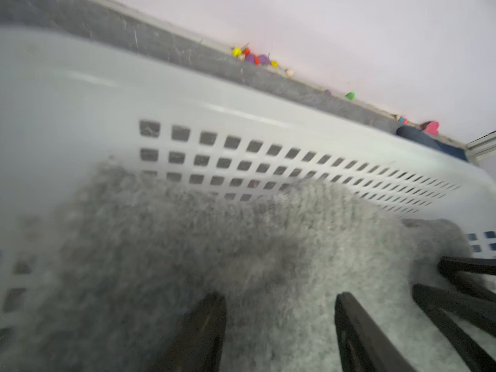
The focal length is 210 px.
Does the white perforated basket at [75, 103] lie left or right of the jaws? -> I'm going with left.
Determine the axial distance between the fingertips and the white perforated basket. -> Roughly 0.9cm ahead of the tips.
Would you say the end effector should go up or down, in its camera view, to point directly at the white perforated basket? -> Up, in its own frame.
